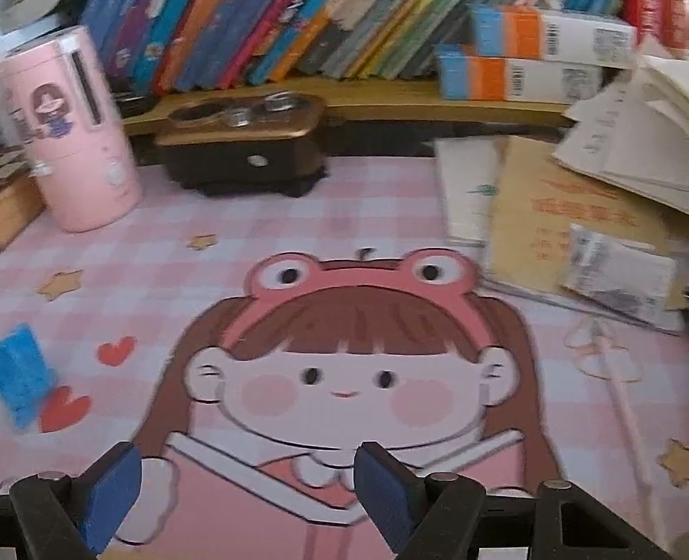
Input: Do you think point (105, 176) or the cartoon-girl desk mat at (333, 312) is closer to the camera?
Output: the cartoon-girl desk mat at (333, 312)
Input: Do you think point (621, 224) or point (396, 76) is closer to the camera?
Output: point (621, 224)
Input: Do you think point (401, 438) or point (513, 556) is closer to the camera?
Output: point (513, 556)
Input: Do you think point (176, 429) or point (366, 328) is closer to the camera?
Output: point (176, 429)
